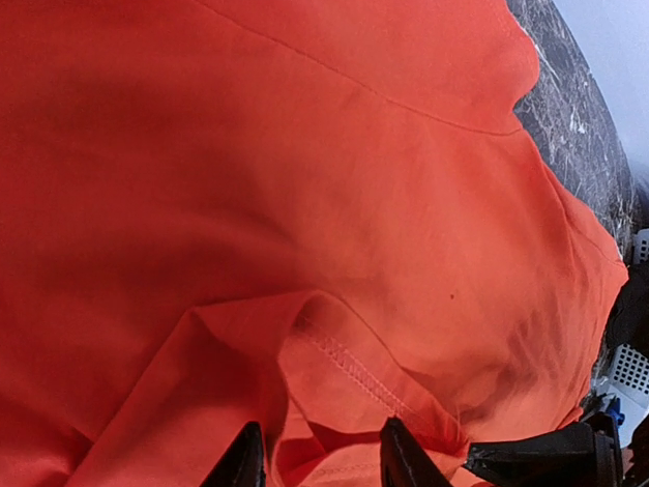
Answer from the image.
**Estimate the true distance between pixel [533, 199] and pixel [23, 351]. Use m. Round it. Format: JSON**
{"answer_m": 0.24}

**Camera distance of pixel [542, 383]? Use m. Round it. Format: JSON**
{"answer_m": 0.25}

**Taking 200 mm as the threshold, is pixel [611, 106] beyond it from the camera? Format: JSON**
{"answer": true}

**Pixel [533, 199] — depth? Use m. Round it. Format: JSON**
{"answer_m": 0.18}

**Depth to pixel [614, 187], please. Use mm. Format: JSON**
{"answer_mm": 324}

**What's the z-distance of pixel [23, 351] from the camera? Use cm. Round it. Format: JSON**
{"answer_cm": 7}

